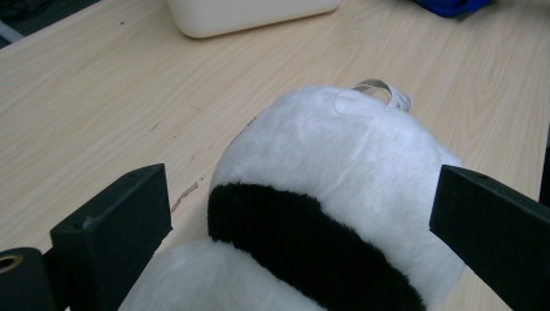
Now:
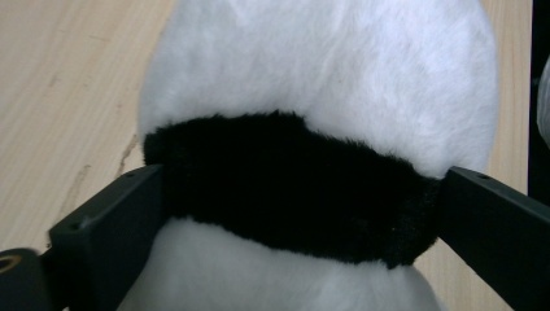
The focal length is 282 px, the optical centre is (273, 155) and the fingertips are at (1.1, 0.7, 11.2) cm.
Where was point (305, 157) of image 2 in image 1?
[314, 229]
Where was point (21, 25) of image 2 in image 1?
[149, 86]
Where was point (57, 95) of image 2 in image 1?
[153, 137]
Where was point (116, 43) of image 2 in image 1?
[206, 114]
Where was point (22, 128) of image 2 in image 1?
[120, 153]
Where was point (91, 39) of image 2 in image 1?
[190, 107]
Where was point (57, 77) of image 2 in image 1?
[158, 125]
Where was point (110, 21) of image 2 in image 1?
[208, 99]
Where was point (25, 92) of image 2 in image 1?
[133, 129]
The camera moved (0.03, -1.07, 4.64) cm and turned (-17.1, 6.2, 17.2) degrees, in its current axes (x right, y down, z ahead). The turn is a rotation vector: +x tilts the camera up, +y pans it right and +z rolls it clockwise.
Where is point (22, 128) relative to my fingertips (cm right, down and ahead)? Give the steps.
Same point in image 1: (120, 153)
Lens distortion: small
Corrected for the turn = (120, 153) rotated by (17.1, -6.2, -17.2) degrees = (68, 120)
Parallax in x = 68 - 22 = 46 px
Pixels from centre = 68 - 273 = -205 px
Depth = (focal length · move right - pixels from centre · move ahead) / parallax = (282 · 0.03 - (-205) · 4.64) / 46 = (8.46 - (-951.2)) / 46 = 959.66 / 46 = 20.9 cm
Right of the camera ≈ -18.8 cm
Down from the camera ≈ -2.0 cm
From the fingertips = (right, down, depth) - fingertips = (-18.8, -2.0, 20.9) - (1.1, 0.7, 11.2) = (-19.9, -2.7, 9.7) cm
Between the fingers? no
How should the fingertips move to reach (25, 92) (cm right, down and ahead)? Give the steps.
Same point in image 1: (133, 129)
Lens distortion: small
Corrected for the turn = (133, 129) rotated by (17.1, -6.2, -17.2) degrees = (69, 90)
Parallax in x = 69 - 25 = 44 px
Pixels from centre = 69 - 273 = -204 px
Depth = (focal length · move right - pixels from centre · move ahead) / parallax = (282 · 0.03 - (-204) · 4.64) / 44 = (8.46 - (-946.56)) / 44 = 955.02 / 44 = 21.7 cm
Right of the camera ≈ -19.3 cm
Down from the camera ≈ -4.9 cm
From the fingertips = (right, down, depth) - fingertips = (-19.3, -4.9, 21.7) - (1.1, 0.7, 11.2) = (-20.4, -5.6, 10.5) cm
Between the fingers? no
